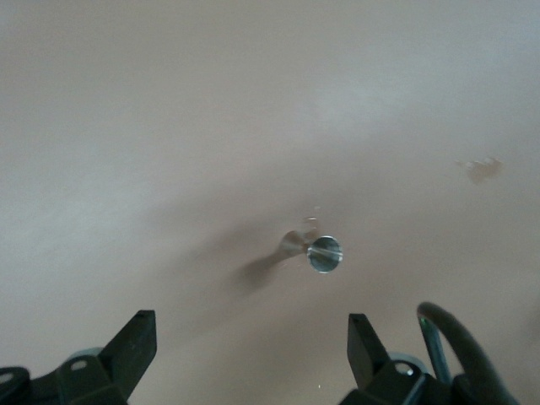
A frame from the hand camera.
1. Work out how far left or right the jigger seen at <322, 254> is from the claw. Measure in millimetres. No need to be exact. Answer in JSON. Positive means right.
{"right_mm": 78}
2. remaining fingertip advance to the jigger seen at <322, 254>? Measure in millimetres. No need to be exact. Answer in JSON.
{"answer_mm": 279}
